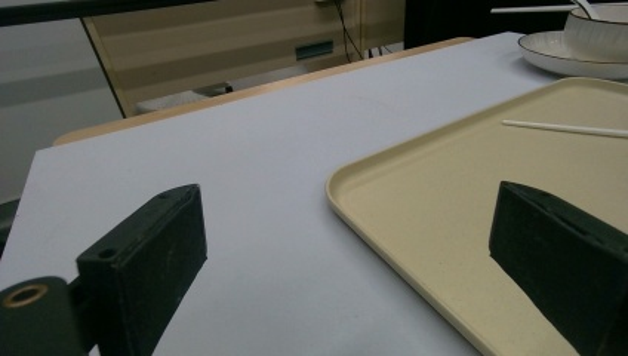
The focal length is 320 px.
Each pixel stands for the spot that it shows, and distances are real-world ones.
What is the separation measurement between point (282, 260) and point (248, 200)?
0.222 feet

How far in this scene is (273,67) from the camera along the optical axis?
1.48 m

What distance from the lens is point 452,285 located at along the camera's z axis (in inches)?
6.86

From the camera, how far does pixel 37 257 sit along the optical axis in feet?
0.70

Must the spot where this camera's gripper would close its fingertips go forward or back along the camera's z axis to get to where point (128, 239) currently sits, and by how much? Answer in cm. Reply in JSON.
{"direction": "back", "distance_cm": 4.8}

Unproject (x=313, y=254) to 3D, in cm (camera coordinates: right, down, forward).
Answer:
(-0.1, 4.7, 20.1)

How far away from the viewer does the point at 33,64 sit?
101.4 cm

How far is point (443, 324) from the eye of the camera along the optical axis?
0.517 ft

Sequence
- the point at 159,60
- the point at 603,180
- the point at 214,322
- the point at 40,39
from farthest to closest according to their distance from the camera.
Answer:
the point at 159,60 > the point at 40,39 > the point at 603,180 > the point at 214,322

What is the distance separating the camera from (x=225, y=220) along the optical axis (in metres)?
0.23

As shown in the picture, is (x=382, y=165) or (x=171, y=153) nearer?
(x=382, y=165)

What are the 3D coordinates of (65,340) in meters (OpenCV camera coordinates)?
(-0.037, 0.024, 0.047)

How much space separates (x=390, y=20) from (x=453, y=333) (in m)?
1.74

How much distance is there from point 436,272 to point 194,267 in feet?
0.47

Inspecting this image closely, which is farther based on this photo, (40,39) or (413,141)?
(40,39)

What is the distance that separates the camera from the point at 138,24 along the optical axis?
45.16 inches

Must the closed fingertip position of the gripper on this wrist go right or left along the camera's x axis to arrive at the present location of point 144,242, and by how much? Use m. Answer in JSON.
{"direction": "left", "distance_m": 0.045}

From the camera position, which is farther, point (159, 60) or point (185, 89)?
point (185, 89)

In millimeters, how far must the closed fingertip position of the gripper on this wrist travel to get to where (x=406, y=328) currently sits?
87

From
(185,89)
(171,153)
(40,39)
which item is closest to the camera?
(171,153)

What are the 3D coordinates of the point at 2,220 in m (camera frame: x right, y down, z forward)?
(-1.086, 0.146, 1.112)

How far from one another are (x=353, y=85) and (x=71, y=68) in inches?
43.03

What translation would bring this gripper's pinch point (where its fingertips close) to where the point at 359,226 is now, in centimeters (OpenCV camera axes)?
(1.9, 2.3, 8.9)

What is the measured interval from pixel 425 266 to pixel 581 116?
0.27m

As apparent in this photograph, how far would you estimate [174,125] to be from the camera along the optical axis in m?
0.38

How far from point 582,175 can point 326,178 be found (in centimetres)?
19.8

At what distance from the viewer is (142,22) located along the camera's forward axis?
1.15 m
